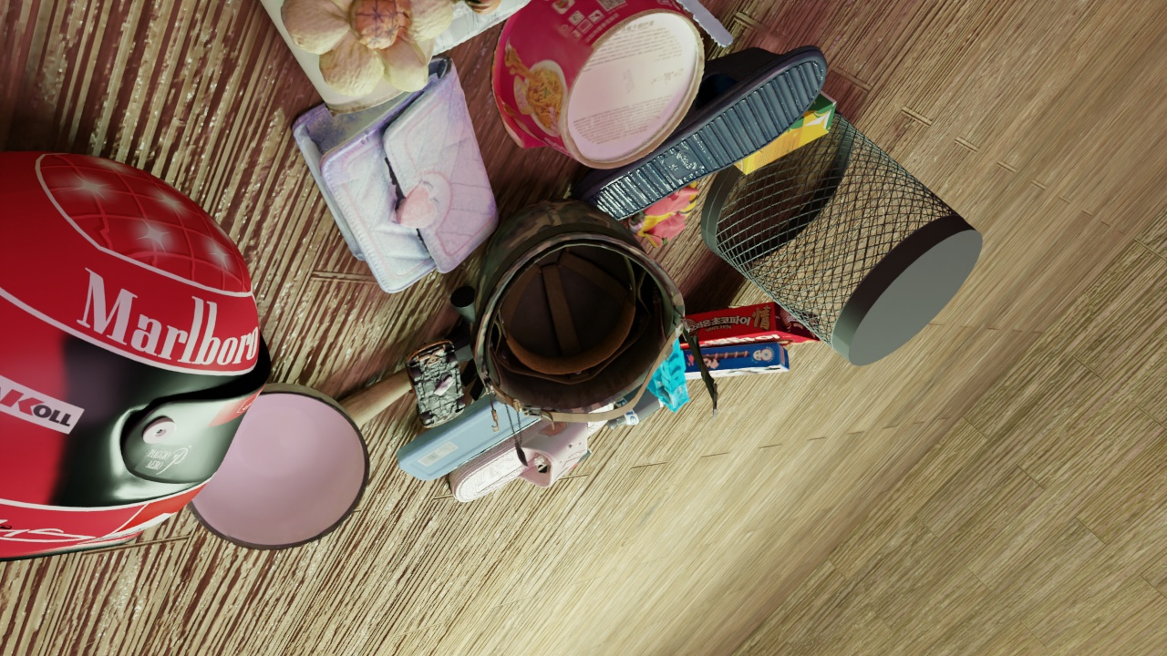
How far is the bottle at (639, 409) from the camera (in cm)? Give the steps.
Edge pixels: (607, 425), (655, 395)
Physical size across the view ≈ 7.8 cm
Apparent size = sqrt((655 - 607)^2 + (425 - 395)^2) = 57 px
Focal length ≈ 840 px
Distance from the camera = focal length * physical size / apparent size = 840 * 7.8 / 57 = 114.9 cm
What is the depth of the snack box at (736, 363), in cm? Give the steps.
Edge pixels: (685, 363), (788, 356)
Physical size across the view ≈ 13.9 cm
Apparent size = sqrt((788 - 685)^2 + (363 - 356)^2) = 103 px
Distance from the camera = focal length * physical size / apparent size = 840 * 13.9 / 103 = 113.4 cm
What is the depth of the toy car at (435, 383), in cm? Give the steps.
Edge pixels: (427, 345), (447, 421)
Physical size across the view ≈ 7.4 cm
Apparent size = sqrt((447 - 427)^2 + (421 - 345)^2) = 79 px
Distance from the camera = focal length * physical size / apparent size = 840 * 7.4 / 79 = 78.7 cm
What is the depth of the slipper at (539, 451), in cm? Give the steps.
Edge pixels: (459, 502), (601, 421)
Physical size across the view ≈ 21.0 cm
Apparent size = sqrt((601 - 459)^2 + (502 - 421)^2) = 163 px
Distance from the camera = focal length * physical size / apparent size = 840 * 21.0 / 163 = 108.2 cm
